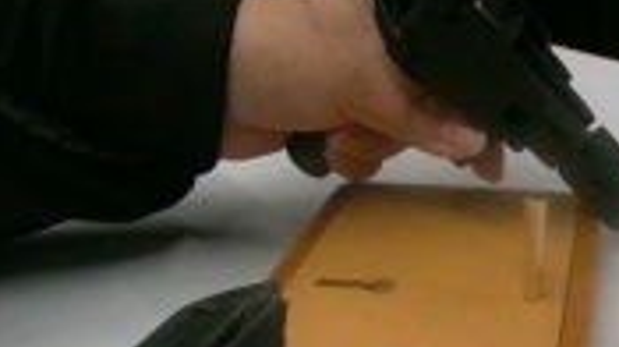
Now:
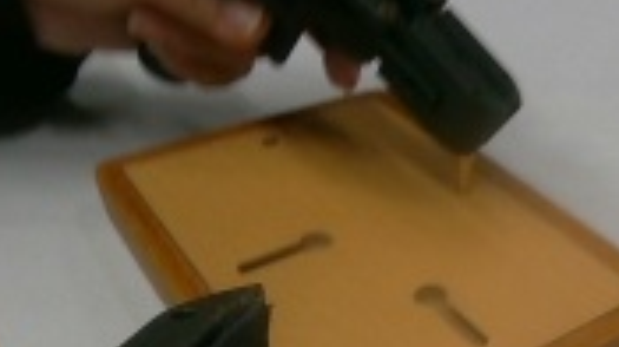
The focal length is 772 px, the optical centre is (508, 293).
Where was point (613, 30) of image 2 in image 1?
hidden
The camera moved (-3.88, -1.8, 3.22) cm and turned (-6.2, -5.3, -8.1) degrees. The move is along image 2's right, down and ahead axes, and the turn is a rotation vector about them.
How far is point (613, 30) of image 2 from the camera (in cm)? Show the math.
Same point in image 1: hidden, so can't triangulate
Depth by eye ~ 45.1 cm
